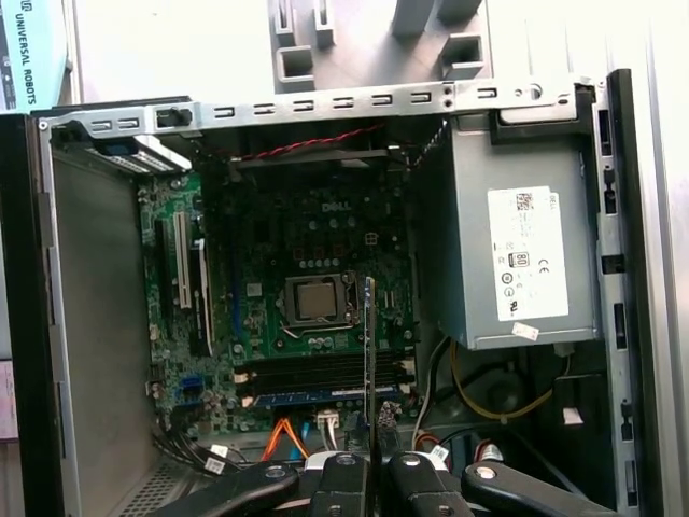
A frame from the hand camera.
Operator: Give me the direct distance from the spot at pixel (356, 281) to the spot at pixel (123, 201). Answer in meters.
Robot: about 0.217 meters
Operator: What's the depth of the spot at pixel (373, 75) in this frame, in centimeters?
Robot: about 40.2 centimeters
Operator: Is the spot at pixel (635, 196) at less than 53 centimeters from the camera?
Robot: yes
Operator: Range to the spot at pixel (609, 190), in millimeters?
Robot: about 243 millimeters
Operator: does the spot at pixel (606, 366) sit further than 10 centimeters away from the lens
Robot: yes
